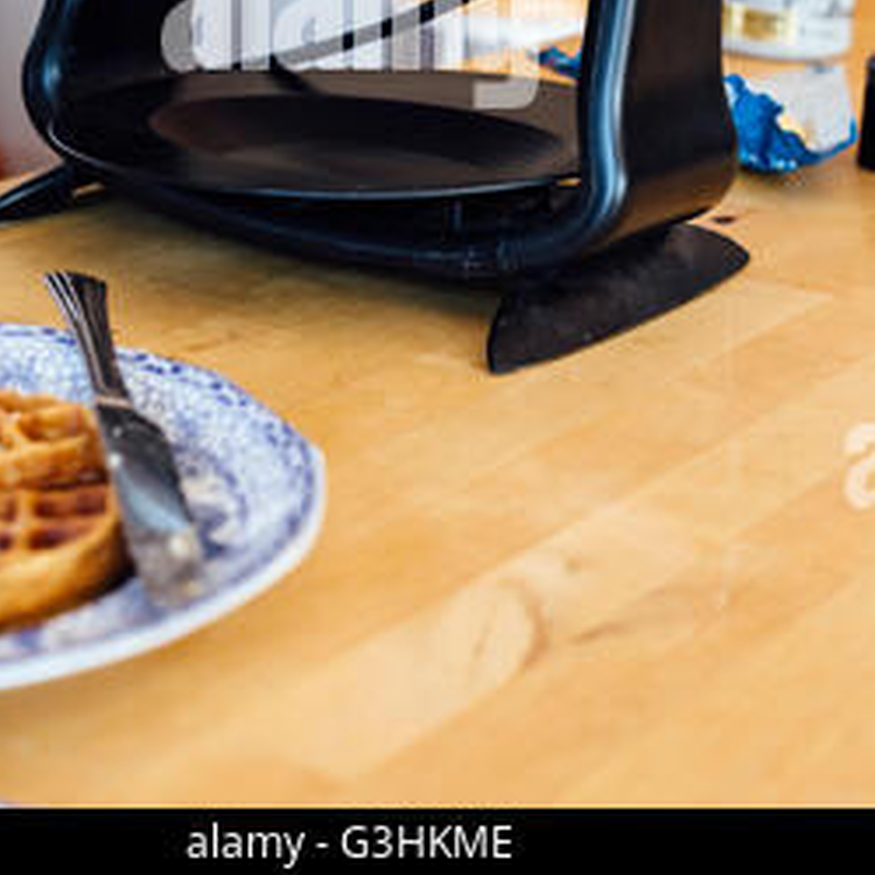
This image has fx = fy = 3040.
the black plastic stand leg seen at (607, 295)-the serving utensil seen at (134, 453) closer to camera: The serving utensil.
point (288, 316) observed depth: 1.2m.
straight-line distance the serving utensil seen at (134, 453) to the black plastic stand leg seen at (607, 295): 0.3m.
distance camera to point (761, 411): 1.2m.
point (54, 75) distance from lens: 1.4m.
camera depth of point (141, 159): 1.3m.
